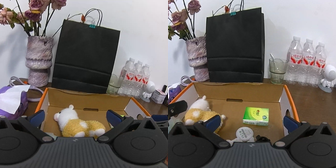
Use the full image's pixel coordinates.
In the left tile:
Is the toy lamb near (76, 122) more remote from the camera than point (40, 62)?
Nope.
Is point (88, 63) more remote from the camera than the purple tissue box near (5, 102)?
Yep.
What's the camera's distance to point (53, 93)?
In camera coordinates, point (53, 93) has a depth of 12.0 inches.
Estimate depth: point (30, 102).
The camera sees point (30, 102) at a depth of 12.4 inches.
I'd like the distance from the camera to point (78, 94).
The distance between the lens and point (78, 94) is 12.6 inches.
